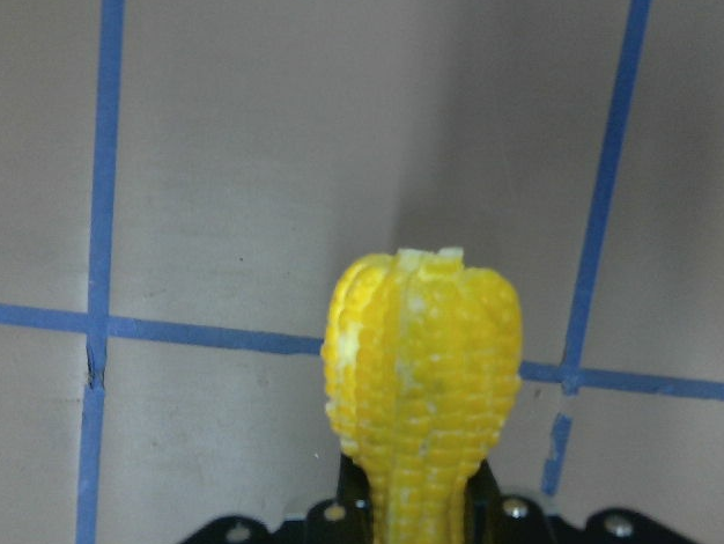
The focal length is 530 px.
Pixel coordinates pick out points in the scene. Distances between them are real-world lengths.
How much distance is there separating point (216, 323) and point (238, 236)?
0.045 metres

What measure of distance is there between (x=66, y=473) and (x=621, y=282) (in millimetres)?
303

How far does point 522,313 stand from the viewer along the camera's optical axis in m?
0.275

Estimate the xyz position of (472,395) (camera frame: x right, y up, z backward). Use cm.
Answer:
(2.5, -2.8, -12.3)

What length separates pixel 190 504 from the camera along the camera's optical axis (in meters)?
0.282

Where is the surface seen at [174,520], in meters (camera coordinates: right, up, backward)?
(-0.099, -0.131, -0.283)

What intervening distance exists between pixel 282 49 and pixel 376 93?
48 millimetres

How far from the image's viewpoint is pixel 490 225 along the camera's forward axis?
0.879 ft

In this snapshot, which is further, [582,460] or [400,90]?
[582,460]

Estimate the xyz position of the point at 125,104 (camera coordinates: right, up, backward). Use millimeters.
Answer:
(-111, 78, -251)

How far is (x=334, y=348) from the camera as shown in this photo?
13.0 centimetres

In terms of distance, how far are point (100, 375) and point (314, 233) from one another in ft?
0.423

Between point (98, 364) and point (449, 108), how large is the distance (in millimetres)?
214

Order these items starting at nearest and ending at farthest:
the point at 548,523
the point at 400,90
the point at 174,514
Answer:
the point at 548,523, the point at 400,90, the point at 174,514

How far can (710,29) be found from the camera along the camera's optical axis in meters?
0.258

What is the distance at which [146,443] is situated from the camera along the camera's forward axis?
0.276 meters

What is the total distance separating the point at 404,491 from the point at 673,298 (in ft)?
0.725

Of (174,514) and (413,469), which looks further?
(174,514)

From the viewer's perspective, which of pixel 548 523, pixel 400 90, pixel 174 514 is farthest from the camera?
pixel 174 514

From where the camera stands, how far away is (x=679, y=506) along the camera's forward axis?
0.972ft

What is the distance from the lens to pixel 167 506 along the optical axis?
28.1 cm

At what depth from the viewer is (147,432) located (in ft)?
0.902

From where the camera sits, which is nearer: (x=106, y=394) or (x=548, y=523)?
(x=548, y=523)
